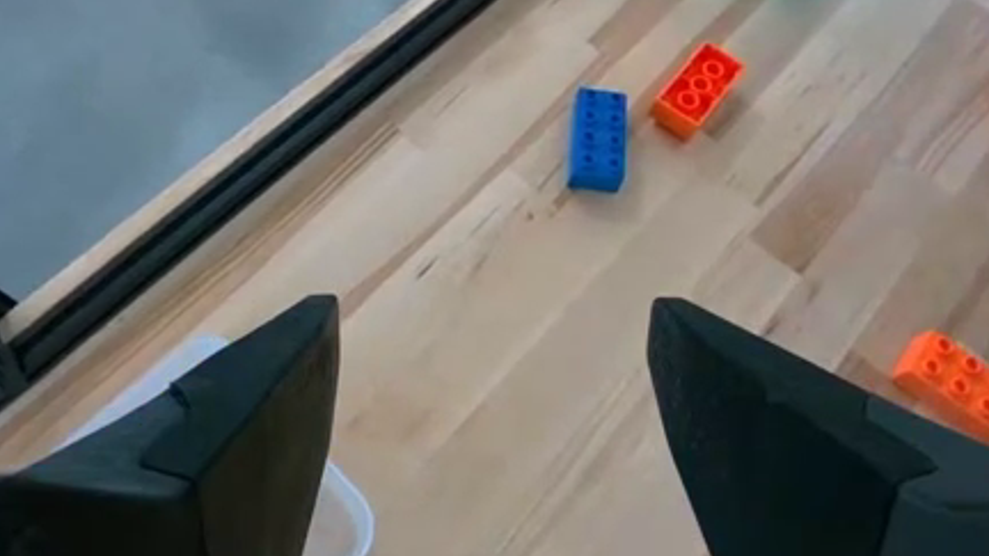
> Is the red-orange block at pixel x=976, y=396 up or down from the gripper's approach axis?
Down
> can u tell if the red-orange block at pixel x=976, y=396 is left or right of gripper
Right
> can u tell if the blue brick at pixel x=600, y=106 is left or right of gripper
Right
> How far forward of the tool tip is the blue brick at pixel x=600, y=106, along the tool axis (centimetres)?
Approx. 36.5cm
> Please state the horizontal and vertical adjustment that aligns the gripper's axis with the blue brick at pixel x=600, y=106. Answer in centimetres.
Right: 9.0cm / down: 4.5cm
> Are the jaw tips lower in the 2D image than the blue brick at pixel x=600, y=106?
Yes
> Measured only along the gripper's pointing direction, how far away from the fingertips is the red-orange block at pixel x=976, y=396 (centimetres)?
Approx. 23.7cm
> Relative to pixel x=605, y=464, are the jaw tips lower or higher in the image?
Higher
